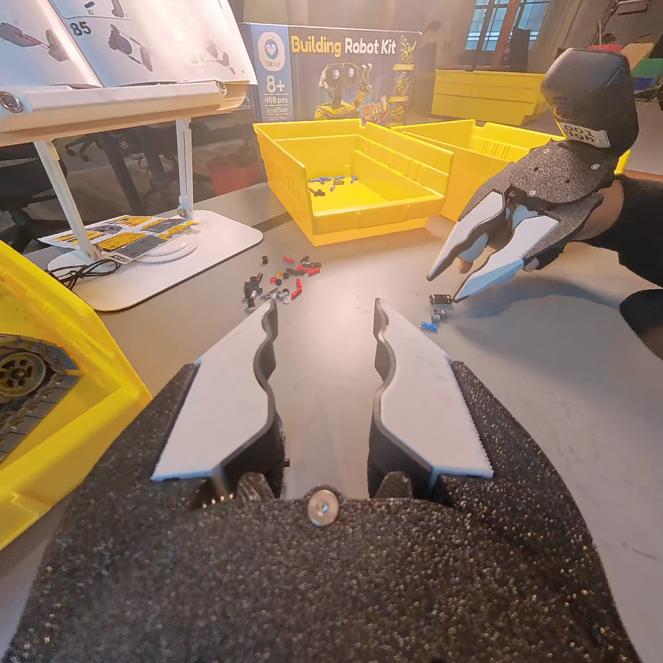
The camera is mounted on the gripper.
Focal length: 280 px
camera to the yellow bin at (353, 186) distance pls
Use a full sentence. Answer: The distance between the lens and the yellow bin at (353, 186) is 56.3 cm.
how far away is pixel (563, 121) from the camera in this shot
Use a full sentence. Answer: From the viewpoint of this photo, pixel (563, 121) is 21.9 cm away.
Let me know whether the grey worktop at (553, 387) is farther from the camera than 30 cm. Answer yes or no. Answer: No.
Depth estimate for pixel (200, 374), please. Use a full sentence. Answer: In camera coordinates, pixel (200, 374) has a depth of 8.8 cm.
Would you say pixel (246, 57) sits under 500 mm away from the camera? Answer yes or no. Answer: Yes.
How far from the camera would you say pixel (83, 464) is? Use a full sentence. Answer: Pixel (83, 464) lies at roughly 14.8 cm from the camera.
